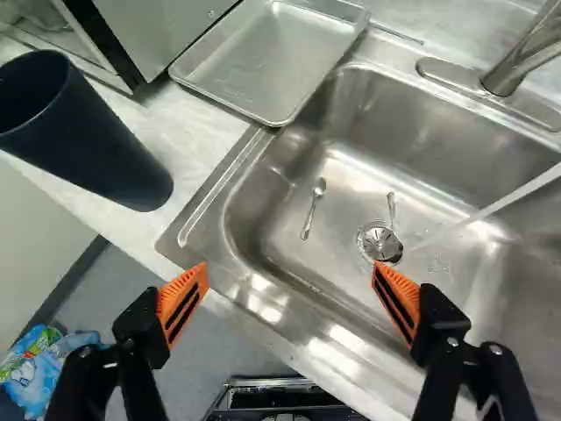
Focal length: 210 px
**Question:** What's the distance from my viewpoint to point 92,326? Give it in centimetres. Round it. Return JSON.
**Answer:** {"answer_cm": 102}

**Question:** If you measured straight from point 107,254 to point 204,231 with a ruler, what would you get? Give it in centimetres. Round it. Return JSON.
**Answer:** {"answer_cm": 122}

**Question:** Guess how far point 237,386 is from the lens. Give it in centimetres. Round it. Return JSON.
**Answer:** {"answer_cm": 91}

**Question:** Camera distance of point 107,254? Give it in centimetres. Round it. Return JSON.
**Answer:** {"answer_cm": 112}

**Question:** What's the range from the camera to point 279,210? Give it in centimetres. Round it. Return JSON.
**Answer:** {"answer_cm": 49}

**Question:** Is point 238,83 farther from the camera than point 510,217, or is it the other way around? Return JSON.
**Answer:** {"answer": "point 510,217"}

